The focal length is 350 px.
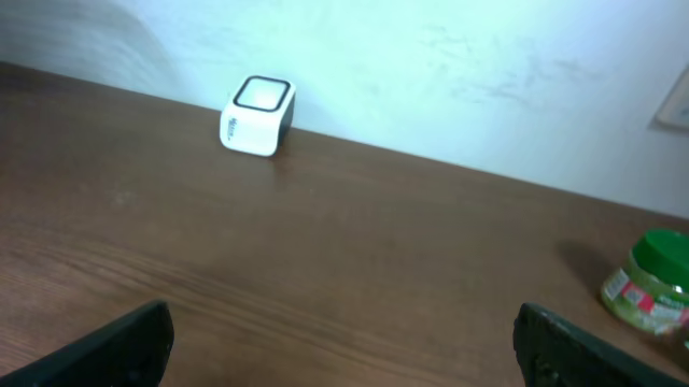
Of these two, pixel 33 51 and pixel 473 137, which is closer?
pixel 473 137

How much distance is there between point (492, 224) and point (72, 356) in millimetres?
477

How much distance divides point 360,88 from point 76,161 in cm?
42.6

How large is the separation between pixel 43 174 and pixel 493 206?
1.944 ft

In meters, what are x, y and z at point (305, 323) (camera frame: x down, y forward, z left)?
(0.111, 0.296, 0.031)

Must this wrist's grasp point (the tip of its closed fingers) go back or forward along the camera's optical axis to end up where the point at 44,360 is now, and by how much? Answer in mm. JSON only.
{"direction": "back", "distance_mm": 33}

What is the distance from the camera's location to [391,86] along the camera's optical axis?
1.906 feet

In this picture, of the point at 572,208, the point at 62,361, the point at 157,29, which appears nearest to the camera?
the point at 62,361

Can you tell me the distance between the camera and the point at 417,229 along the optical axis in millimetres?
434

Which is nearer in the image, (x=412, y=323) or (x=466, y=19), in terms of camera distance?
(x=412, y=323)

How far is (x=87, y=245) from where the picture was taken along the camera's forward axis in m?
0.334

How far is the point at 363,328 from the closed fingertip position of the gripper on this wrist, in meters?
0.221

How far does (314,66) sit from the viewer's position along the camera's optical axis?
1.946 feet

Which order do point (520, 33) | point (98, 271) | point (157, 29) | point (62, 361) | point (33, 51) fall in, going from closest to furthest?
point (62, 361) → point (98, 271) → point (520, 33) → point (157, 29) → point (33, 51)

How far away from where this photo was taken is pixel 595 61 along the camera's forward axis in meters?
0.496

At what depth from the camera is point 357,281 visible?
0.345 m

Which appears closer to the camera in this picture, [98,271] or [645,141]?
[98,271]

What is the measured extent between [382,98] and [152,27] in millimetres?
436

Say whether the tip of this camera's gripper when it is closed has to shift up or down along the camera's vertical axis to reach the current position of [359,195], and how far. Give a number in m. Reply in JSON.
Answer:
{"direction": "up", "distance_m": 0.031}

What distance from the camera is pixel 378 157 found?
1.938 ft

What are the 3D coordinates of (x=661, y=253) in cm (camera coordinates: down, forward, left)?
(5.5, 31.2, -28.9)

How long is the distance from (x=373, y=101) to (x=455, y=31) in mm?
165

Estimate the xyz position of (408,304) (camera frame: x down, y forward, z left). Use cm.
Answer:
(10.6, 32.8, -6.3)

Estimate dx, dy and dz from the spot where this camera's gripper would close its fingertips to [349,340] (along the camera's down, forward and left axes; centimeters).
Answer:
(8.8, 19.3, -0.7)

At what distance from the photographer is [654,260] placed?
0.317m

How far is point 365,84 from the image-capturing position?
1.931 feet

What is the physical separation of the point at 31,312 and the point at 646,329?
541 mm
